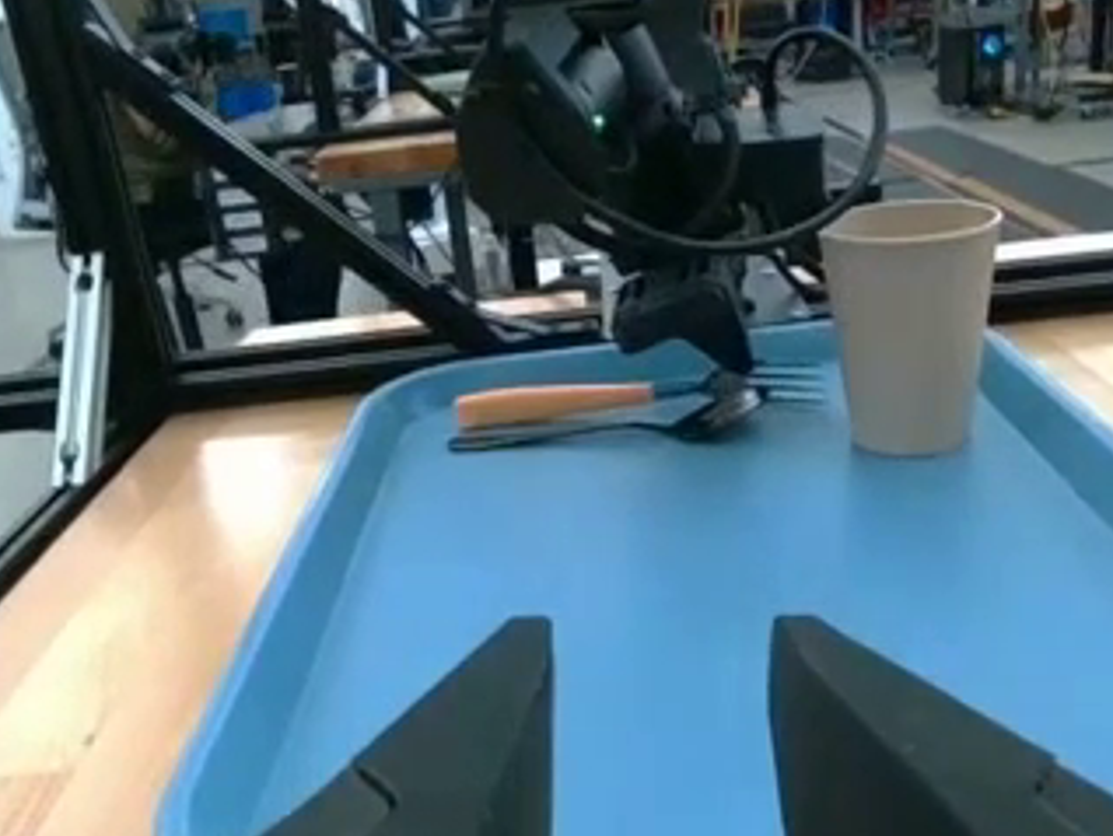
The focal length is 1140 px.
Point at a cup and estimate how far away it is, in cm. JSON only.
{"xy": [908, 253], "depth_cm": 47.7}
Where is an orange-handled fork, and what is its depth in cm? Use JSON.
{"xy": [512, 407], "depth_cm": 60.7}
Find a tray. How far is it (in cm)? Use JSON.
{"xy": [1016, 557], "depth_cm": 42.9}
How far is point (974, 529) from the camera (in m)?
0.45
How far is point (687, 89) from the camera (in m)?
0.54
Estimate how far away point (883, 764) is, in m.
0.08
